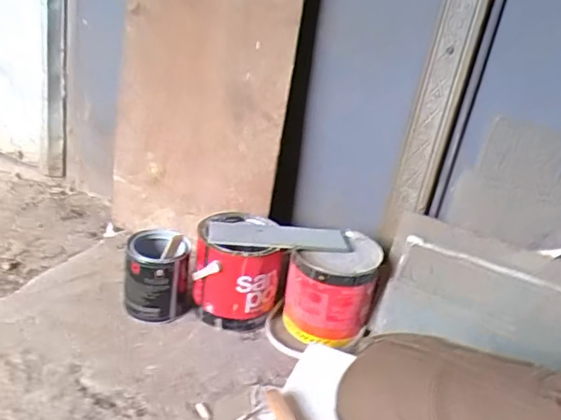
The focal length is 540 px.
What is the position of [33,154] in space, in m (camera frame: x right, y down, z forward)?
(-0.651, -0.148, 1.425)

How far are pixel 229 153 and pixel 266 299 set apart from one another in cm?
32.6

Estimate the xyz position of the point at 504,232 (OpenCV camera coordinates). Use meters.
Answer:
(0.384, 0.038, 0.929)

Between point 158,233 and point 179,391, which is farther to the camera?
point 158,233

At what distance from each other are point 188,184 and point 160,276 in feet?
0.89

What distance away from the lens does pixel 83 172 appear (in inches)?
53.53

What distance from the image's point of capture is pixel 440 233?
95.8cm

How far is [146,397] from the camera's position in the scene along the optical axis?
2.529 ft

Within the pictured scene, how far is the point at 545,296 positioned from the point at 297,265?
409mm

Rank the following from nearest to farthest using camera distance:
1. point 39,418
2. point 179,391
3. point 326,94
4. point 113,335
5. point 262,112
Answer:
point 39,418
point 179,391
point 113,335
point 262,112
point 326,94

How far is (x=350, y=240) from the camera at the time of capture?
965 mm

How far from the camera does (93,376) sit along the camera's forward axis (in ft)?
2.60

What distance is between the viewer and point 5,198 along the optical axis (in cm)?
128.5

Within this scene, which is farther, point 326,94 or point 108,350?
point 326,94

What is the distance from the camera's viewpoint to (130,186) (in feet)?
3.78

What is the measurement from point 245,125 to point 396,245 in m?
0.36

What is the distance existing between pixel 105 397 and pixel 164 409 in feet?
0.28

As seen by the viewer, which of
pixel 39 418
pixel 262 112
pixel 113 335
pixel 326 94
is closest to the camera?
pixel 39 418

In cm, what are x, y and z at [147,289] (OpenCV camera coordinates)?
(-21.9, 13.0, 88.9)

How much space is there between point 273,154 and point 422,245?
32.8cm

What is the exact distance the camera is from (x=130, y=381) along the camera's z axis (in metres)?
0.80

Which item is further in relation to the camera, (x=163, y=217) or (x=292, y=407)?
(x=163, y=217)

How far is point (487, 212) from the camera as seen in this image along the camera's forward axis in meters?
0.95
